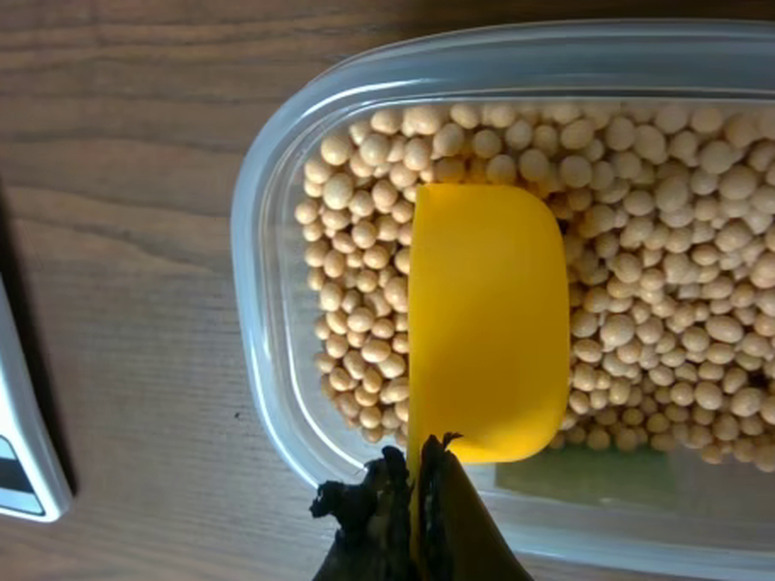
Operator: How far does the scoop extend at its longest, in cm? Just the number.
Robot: 5.7
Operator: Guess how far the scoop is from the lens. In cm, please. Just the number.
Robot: 10.9
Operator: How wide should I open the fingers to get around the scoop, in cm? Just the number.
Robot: 3.2
